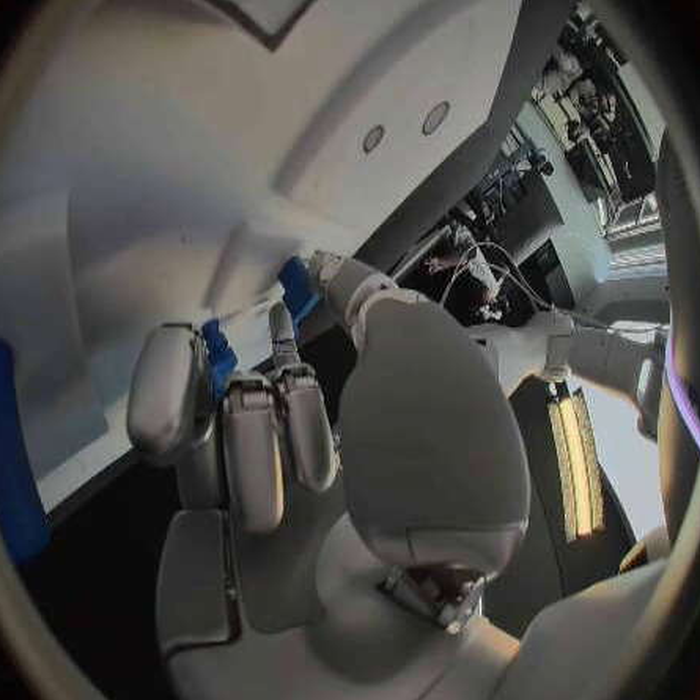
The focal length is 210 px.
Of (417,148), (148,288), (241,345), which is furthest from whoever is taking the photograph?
(241,345)

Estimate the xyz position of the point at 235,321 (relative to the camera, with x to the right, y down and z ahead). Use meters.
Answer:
(-0.086, -0.017, 0.145)

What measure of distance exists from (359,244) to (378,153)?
0.11 meters

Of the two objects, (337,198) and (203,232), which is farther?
(337,198)

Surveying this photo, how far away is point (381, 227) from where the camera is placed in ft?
0.76

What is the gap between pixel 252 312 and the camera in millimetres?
157

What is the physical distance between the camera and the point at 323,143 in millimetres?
69

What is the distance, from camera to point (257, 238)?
0.09 meters

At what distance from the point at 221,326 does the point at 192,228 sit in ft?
0.28

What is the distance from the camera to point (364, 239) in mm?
205

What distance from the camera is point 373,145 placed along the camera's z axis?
87mm

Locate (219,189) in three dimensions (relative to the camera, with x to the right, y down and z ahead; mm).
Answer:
(-43, -44, 56)

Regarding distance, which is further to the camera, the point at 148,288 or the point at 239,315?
the point at 239,315

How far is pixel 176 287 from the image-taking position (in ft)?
0.23

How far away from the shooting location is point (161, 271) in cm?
5.8

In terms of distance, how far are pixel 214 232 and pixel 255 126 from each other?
36mm
